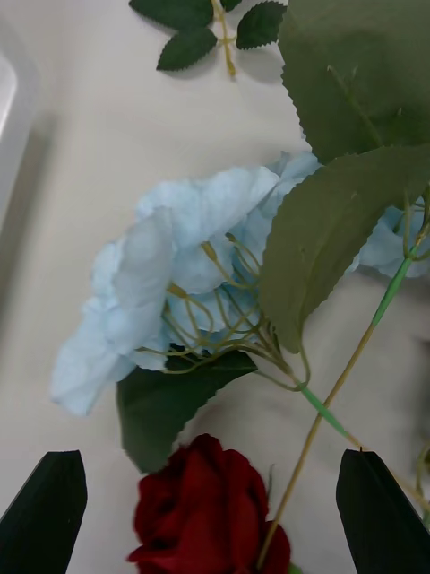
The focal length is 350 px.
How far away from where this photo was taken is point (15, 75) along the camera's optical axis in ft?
0.655

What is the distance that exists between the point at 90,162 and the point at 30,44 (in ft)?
0.323

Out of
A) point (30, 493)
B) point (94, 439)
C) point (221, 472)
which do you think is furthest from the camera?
point (94, 439)

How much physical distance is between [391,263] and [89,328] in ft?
0.627

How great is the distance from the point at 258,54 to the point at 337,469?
0.961 feet

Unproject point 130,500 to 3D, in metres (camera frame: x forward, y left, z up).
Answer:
(0.221, 0.052, -0.135)

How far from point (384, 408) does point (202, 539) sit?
0.144 m

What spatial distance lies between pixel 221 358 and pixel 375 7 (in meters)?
0.182

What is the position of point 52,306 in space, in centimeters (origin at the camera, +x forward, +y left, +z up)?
(23.1, 10.6, -1.3)

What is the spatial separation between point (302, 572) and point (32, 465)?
184mm

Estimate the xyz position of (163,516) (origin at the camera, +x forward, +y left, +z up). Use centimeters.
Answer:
(17.3, 2.5, -11.4)

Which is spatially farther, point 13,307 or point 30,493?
point 13,307

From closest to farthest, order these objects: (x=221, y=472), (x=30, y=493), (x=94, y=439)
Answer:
(x=30, y=493)
(x=221, y=472)
(x=94, y=439)

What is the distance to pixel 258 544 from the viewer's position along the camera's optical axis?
174mm

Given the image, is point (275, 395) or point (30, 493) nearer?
point (30, 493)

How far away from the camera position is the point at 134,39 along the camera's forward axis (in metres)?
0.250

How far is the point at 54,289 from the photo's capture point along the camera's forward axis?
0.232 meters

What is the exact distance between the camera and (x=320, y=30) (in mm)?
162

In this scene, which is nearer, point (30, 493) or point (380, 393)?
point (30, 493)

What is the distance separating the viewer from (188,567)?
0.156 meters

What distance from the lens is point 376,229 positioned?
0.763ft

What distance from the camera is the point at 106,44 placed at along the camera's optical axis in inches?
9.80

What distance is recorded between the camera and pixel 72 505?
10.1 cm
